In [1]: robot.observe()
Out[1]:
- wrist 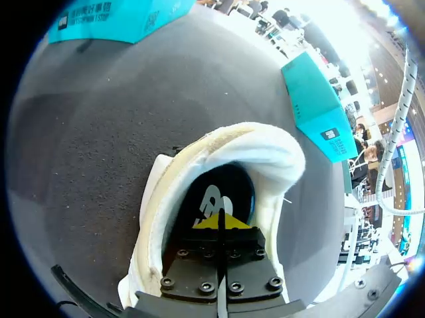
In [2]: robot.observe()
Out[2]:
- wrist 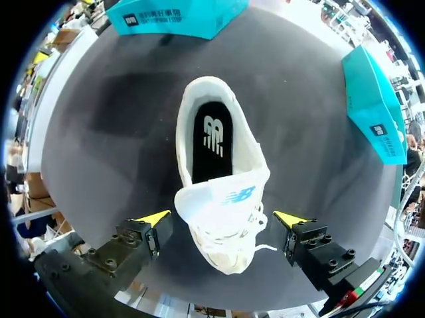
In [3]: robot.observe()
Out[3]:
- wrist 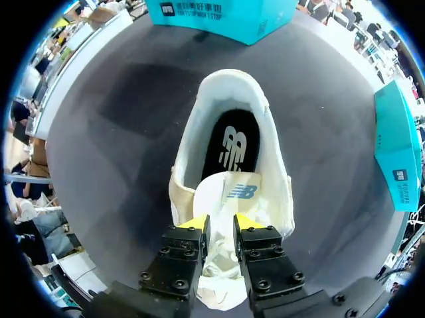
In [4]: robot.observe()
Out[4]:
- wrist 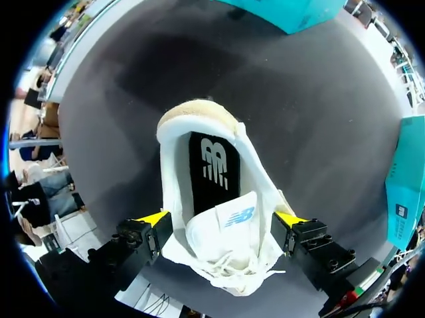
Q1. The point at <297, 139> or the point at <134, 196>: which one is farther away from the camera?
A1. the point at <134, 196>

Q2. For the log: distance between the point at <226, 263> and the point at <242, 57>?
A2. 287 mm

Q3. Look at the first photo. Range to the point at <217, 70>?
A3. 219 mm

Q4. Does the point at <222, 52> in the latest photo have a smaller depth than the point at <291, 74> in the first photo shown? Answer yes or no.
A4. yes

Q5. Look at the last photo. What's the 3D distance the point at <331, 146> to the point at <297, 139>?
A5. 70 mm

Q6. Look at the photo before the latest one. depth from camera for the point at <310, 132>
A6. 200 mm

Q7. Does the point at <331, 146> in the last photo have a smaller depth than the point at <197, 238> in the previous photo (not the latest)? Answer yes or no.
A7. no

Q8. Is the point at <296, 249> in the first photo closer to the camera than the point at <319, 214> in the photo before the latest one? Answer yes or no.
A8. no

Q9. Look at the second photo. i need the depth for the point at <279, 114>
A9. 241 mm

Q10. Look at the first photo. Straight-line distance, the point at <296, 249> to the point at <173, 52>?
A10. 457 mm

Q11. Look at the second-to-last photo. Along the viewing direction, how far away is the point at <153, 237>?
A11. 182 mm

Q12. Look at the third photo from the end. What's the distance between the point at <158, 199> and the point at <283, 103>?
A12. 299 mm

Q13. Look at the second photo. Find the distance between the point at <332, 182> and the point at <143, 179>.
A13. 398 mm

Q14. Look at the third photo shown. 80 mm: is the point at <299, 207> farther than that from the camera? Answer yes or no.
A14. yes

